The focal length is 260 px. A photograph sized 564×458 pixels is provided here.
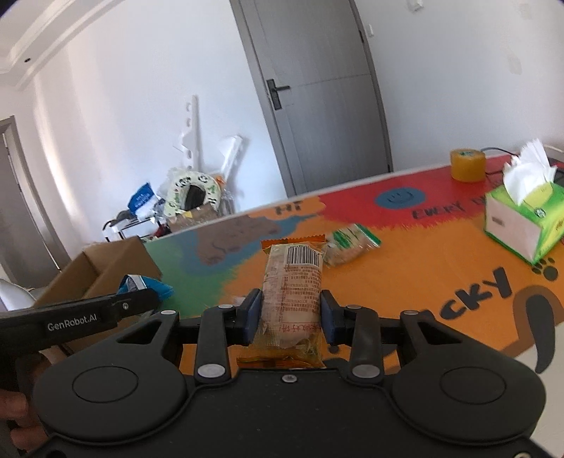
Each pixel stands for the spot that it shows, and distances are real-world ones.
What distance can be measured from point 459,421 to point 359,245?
0.30 metres

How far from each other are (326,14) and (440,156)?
1.32 meters

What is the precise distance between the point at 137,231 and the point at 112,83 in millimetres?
1311

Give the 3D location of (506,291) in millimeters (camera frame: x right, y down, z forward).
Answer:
(231, 63, 206)

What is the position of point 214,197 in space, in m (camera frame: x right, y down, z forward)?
(-0.504, -0.236, 1.726)

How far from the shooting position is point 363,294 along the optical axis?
0.917 feet

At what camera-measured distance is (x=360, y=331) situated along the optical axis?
80mm

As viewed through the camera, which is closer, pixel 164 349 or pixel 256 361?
pixel 164 349

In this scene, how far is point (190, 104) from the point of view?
5.524ft

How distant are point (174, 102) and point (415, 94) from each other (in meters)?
1.65

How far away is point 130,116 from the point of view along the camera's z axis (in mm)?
1699

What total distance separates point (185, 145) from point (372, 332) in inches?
76.88

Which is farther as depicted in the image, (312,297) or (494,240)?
(494,240)

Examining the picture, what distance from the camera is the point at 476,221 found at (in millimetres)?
323

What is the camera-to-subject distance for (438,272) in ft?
0.88

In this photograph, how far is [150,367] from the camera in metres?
0.05

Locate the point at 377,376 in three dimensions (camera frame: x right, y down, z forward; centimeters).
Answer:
(2.1, 3.5, 5.5)

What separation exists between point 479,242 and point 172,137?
205.4 centimetres

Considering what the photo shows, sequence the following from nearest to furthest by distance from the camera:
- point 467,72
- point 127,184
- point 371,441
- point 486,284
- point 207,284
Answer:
point 371,441 → point 486,284 → point 207,284 → point 467,72 → point 127,184

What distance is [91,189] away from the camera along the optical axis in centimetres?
195.8

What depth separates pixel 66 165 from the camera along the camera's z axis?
5.974ft

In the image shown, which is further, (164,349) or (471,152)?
(471,152)

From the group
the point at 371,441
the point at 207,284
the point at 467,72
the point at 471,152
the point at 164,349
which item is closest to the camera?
the point at 371,441
